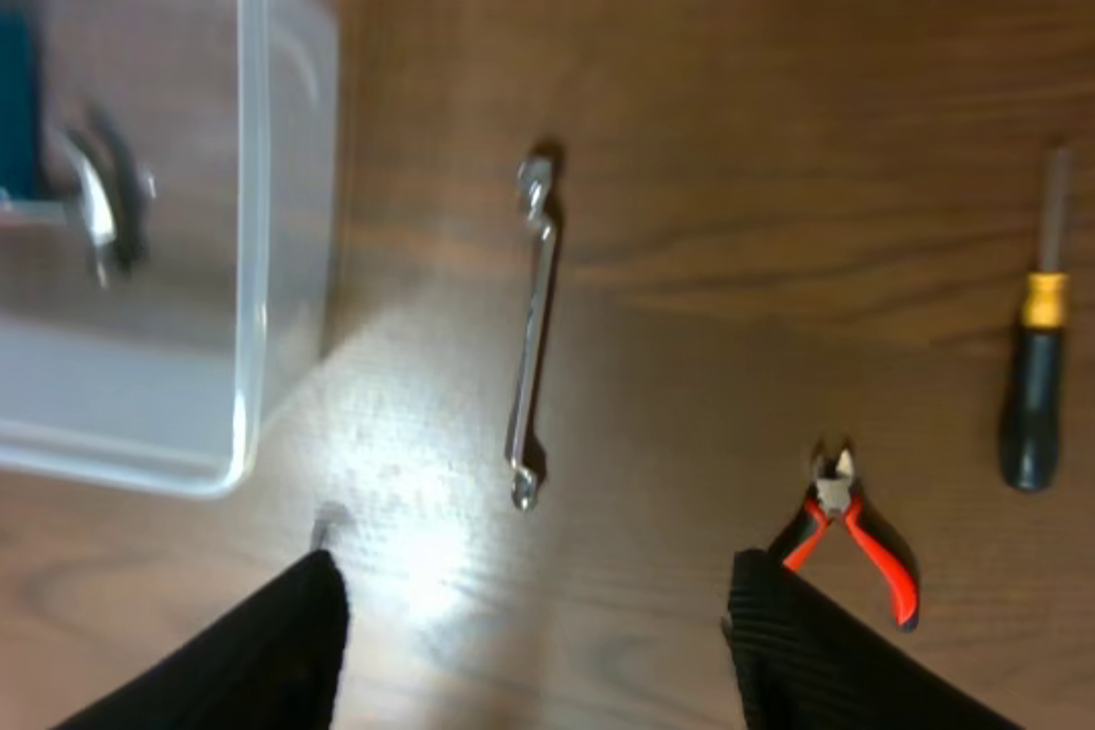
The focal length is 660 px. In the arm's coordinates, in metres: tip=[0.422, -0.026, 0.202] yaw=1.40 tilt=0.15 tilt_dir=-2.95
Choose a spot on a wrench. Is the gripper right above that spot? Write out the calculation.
Wrench: at (536, 169)
Where the gripper would land: (562, 305)
Offset right in the picture: about -0.012 m
Offset up in the picture: about 0.060 m
Picture right, in the arm's axes = (cos(yaw), sin(yaw)) = (cos(1.40), sin(1.40)) = (0.170, 0.985)
Picture up, in the arm's axes = (-sin(yaw), cos(yaw)) = (-0.985, 0.170)
Move = offset right * picture right + offset up * picture up = -0.012 * (0.170, 0.985) + 0.060 * (-0.985, 0.170) = (-0.061, -0.002) m
Goal = tip + move = (0.422, -0.026) + (-0.061, -0.002) = (0.361, -0.028) m
Distance to move = sqrt((-0.061)^2 + (-0.002)^2) = 0.061 m
Lined up (within 0.02 m)? 0.061 >= 0.02, so no
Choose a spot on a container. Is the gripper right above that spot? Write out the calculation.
Container: at (63, 378)
Where the gripper would land: (562, 305)
Offset right in the picture: about -0.254 m
Offset up in the picture: about -0.043 m
Picture right, in the arm's axes = (cos(yaw), sin(yaw)) = (cos(1.40), sin(1.40)) = (0.170, 0.985)
Picture up, in the arm's axes = (-sin(yaw), cos(yaw)) = (-0.985, 0.170)
Move = offset right * picture right + offset up * picture up = -0.254 * (0.170, 0.985) + (-0.043) * (-0.985, 0.170) = (-0.001, -0.258) m
Goal = tip + move = (0.422, -0.026) + (-0.001, -0.258) = (0.421, -0.284) m
Distance to move = sqrt((-0.001)^2 + (-0.258)^2) = 0.258 m
Lined up (within 0.02 m)? 0.258 >= 0.02, so no
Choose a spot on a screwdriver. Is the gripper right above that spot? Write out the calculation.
Screwdriver: at (1029, 424)
Where the gripper would land: (562, 305)
Offset right in the picture: about 0.204 m
Offset up in the picture: about -0.045 m
Picture right, in the arm's axes = (cos(yaw), sin(yaw)) = (cos(1.40), sin(1.40)) = (0.170, 0.985)
Picture up, in the arm's axes = (-sin(yaw), cos(yaw)) = (-0.985, 0.170)
Move = offset right * picture right + offset up * picture up = 0.204 * (0.170, 0.985) + (-0.045) * (-0.985, 0.170) = (0.079, 0.193) m
Goal = tip + move = (0.422, -0.026) + (0.079, 0.193) = (0.501, 0.167) m
Distance to move = sqrt(0.079^2 + 0.193^2) = 0.209 m
Lined up (within 0.02 m)? 0.209 >= 0.02, so no
